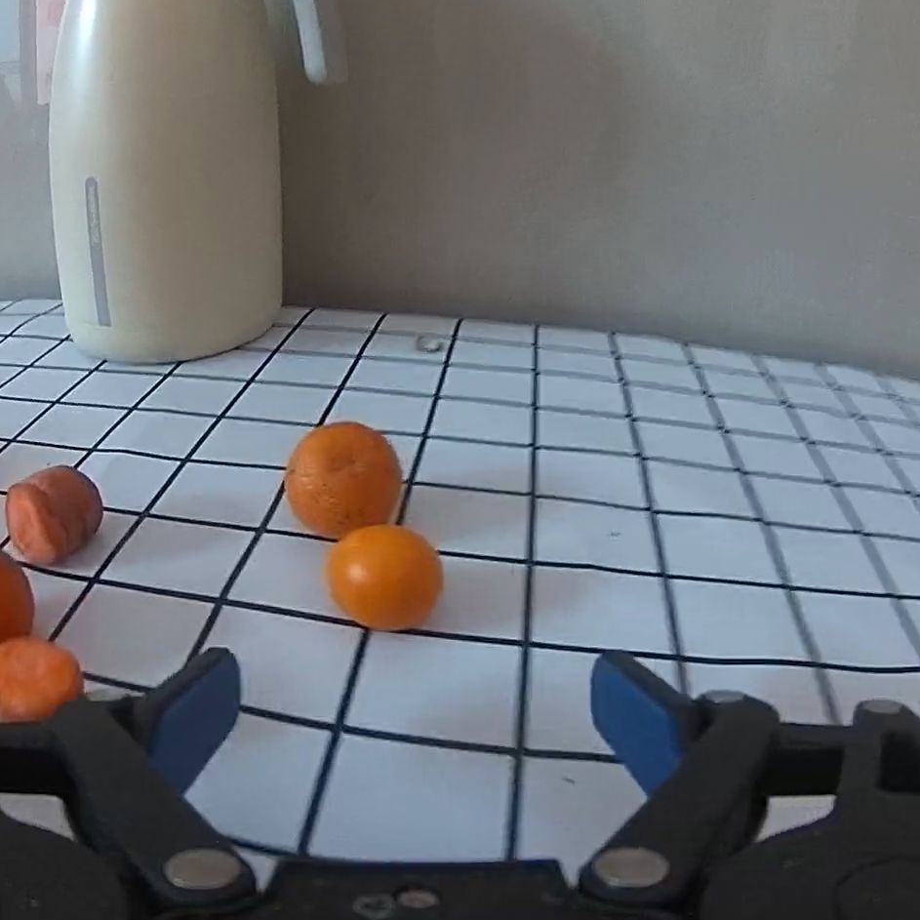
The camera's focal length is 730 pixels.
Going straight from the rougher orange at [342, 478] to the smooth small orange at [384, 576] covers 2in.
